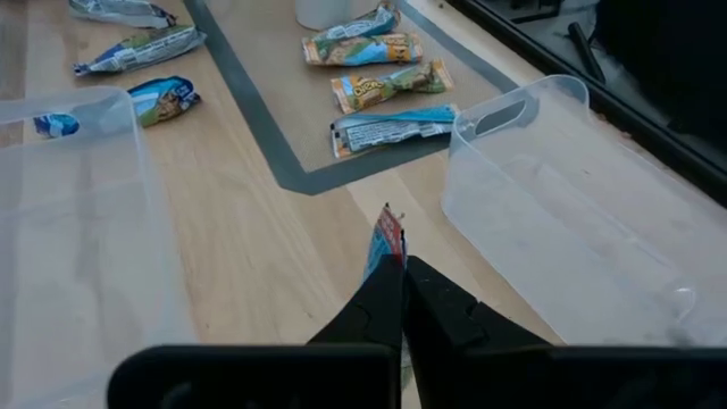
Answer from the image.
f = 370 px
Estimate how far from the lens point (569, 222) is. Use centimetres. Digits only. 30.6
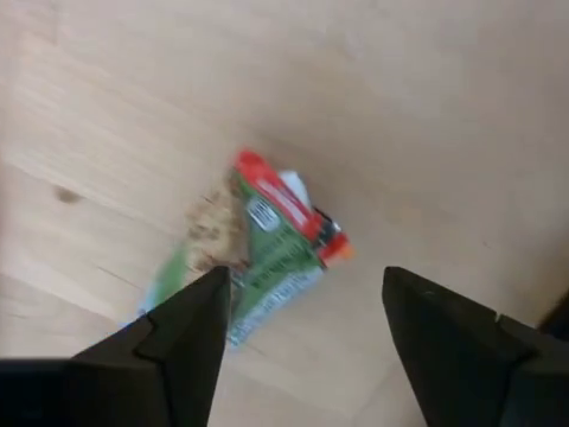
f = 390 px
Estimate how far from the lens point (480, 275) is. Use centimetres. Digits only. 14.3
